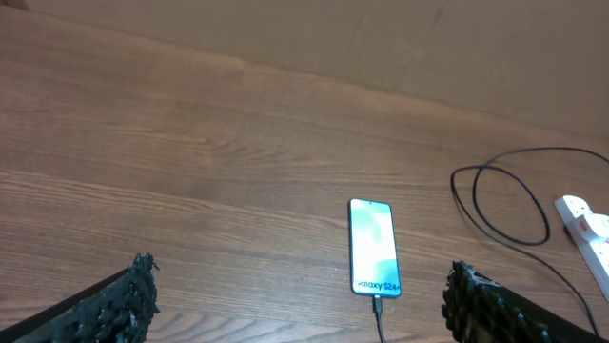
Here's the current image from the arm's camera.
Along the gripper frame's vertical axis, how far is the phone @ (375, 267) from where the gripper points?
down 0.264m
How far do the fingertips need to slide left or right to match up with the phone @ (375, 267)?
right 0.106m
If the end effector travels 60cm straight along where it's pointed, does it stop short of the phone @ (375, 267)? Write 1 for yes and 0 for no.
0
